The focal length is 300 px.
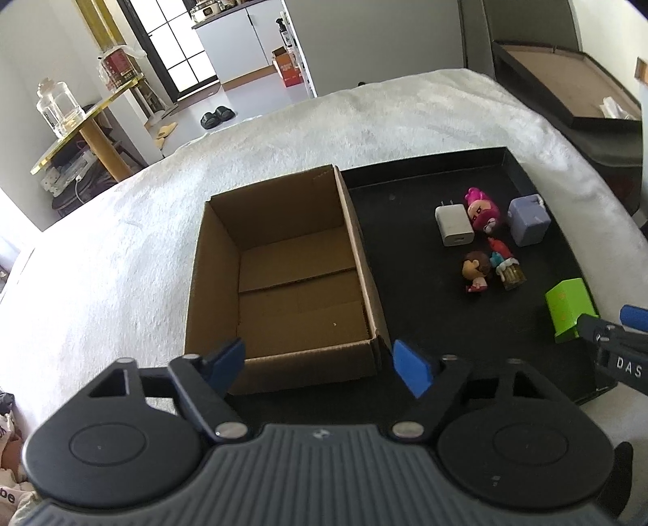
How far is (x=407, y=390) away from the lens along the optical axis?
251 mm

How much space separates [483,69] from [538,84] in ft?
3.49

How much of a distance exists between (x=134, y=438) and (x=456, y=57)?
1912 mm

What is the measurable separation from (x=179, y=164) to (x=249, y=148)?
206 mm

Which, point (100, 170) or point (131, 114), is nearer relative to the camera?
point (100, 170)

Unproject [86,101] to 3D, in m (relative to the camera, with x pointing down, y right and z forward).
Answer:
(-0.932, -1.281, 1.085)

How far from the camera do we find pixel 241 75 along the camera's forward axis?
219.7cm

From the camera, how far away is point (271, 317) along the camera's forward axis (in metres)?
0.32

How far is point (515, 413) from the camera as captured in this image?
58mm

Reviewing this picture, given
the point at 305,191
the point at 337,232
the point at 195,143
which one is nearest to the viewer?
the point at 305,191

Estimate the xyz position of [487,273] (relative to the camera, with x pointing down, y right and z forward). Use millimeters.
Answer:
(2, 167, 270)

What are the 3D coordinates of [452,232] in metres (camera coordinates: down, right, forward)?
(-0.042, 0.146, 0.307)

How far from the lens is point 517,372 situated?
0.08 metres

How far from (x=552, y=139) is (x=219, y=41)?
2599mm

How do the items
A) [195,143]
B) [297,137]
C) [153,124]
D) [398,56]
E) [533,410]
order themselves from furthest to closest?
[153,124]
[398,56]
[195,143]
[297,137]
[533,410]

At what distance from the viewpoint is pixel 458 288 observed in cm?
29.2

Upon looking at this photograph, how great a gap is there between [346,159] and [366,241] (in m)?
0.19

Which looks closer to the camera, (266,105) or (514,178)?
(514,178)

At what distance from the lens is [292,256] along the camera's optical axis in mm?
360

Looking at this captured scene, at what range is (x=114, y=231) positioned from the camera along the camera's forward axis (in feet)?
1.89

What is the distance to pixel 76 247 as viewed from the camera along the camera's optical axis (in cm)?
61.6

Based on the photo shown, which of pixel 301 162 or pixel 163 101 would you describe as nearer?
pixel 301 162

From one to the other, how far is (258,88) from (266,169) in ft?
6.69
